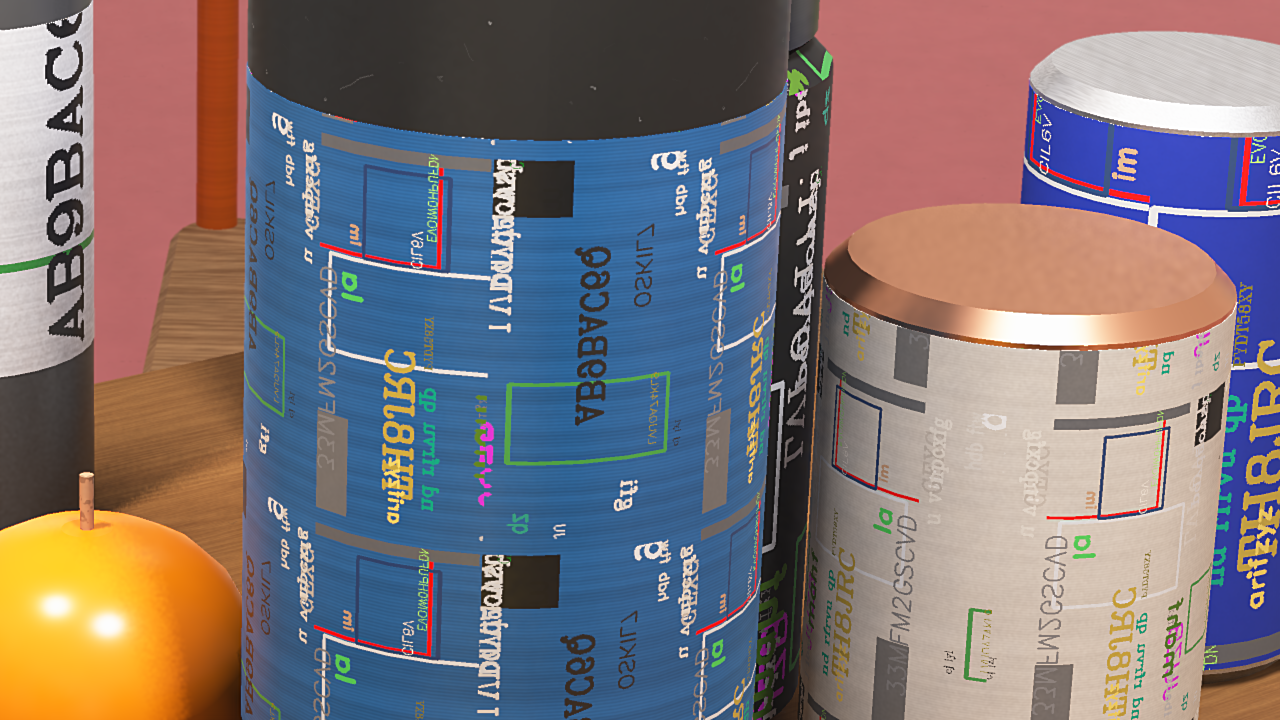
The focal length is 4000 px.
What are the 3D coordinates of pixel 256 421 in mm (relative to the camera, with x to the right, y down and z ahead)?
(-63, 10, 655)

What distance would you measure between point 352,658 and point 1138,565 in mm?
146

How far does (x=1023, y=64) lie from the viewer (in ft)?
16.492

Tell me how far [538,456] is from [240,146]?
155.18 inches

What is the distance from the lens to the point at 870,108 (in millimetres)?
4800

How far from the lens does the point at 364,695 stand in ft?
2.123

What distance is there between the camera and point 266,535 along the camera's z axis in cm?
65.6

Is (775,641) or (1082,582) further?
(775,641)

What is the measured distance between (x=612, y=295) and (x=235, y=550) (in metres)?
0.258

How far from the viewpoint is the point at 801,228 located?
0.743m

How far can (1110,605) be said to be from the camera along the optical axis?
701 millimetres

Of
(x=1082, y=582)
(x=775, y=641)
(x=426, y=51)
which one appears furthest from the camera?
(x=775, y=641)

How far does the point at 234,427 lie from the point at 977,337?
29.3 centimetres

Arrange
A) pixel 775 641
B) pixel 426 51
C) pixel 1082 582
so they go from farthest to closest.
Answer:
pixel 775 641 → pixel 1082 582 → pixel 426 51

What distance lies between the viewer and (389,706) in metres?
0.645

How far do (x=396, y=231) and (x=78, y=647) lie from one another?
117 millimetres

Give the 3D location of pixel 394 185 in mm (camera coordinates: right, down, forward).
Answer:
(-38, -27, 617)

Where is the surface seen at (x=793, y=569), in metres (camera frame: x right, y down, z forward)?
(0.030, 0.040, 0.771)

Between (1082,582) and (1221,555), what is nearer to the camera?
(1082,582)

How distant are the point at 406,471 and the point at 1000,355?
11.3cm

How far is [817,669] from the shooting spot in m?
0.728

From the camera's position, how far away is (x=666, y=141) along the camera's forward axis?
619 millimetres
